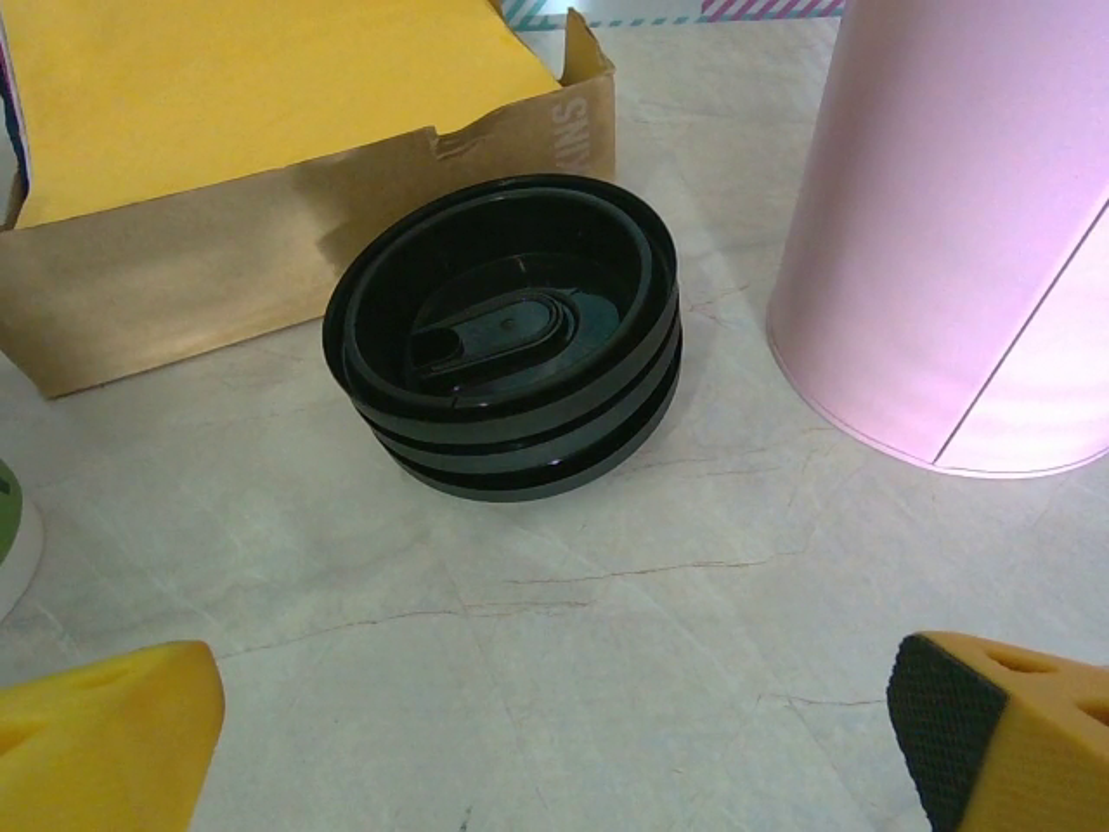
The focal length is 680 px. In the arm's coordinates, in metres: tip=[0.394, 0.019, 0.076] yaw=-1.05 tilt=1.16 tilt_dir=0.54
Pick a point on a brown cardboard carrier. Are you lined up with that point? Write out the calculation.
Brown cardboard carrier: at (141, 286)
Going straight down, the gripper lands at: (573, 783)
Error right in the picture ≈ -0.125 m
Error up in the picture ≈ 0.128 m
Picture right, in the arm's axes = (cos(yaw), sin(yaw)) = (cos(-1.05), sin(-1.05)) = (0.498, -0.867)
Picture up, in the arm's axes = (-sin(yaw), cos(yaw)) = (0.867, 0.498)
Move = error right × picture right + error up × picture up = -0.125 × (0.498, -0.867) + 0.128 × (0.867, 0.498) = (0.049, 0.172) m
Target = tip + move = (0.394, 0.019) + (0.049, 0.172) = (0.443, 0.191) m
Length of the move = √(0.049² + 0.172²) = 0.179 m
Lined up (within 0.02 m)? 0.179 ≥ 0.02, so no
